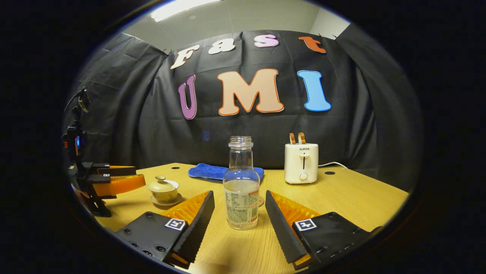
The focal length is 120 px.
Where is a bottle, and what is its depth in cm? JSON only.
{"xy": [241, 186], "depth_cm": 16.2}
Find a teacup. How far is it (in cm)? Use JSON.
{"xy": [163, 189], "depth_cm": 23.3}
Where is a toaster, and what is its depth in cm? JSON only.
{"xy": [301, 161], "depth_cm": 39.1}
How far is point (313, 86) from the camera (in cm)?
56.0
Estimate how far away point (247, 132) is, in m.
0.687
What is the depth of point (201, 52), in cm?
79.4
